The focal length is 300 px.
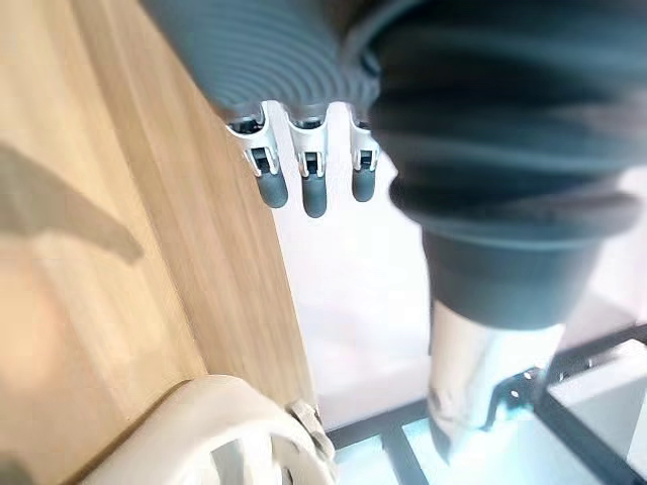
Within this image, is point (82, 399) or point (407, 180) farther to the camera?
point (82, 399)

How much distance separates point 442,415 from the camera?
0.234 ft

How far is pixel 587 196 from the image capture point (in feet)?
0.150

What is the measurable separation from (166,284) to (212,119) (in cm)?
8.2

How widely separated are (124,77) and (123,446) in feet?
0.485

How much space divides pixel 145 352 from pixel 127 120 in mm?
103

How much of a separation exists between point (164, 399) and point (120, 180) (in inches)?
4.15

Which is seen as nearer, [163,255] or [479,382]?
[479,382]

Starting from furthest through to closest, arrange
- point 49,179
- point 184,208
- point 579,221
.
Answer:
point 184,208 > point 49,179 > point 579,221

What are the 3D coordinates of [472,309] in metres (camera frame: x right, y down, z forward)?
(0.026, 0.011, 0.056)

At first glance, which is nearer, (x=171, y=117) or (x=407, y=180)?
(x=407, y=180)

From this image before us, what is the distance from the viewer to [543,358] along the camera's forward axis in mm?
60

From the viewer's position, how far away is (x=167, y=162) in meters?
0.138

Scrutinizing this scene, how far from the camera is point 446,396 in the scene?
6.8 centimetres

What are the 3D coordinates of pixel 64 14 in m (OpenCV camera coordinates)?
(-0.098, -0.086, 0.109)

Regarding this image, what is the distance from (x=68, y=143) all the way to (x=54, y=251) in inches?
1.64

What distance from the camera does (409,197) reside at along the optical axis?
0.061m

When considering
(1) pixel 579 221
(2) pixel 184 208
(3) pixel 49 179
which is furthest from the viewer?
(2) pixel 184 208

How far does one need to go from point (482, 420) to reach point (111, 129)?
16.3 cm

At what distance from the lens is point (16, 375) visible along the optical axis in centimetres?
8.7

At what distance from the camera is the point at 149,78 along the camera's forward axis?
126 millimetres

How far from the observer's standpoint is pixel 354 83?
0.197ft

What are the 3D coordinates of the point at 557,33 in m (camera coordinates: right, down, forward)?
(0.025, -0.024, 0.034)
